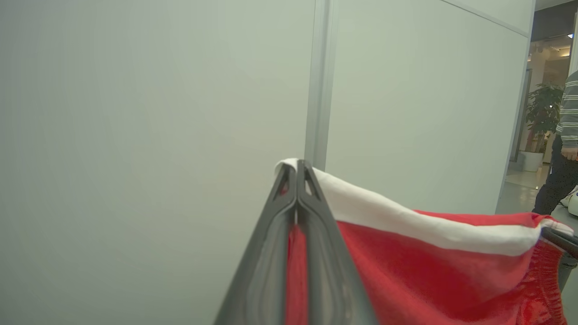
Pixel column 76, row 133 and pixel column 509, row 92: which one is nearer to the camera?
pixel column 76, row 133
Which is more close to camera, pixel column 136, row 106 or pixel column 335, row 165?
pixel column 136, row 106
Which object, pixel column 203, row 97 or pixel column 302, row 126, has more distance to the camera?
pixel column 302, row 126
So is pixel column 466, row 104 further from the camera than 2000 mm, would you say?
No
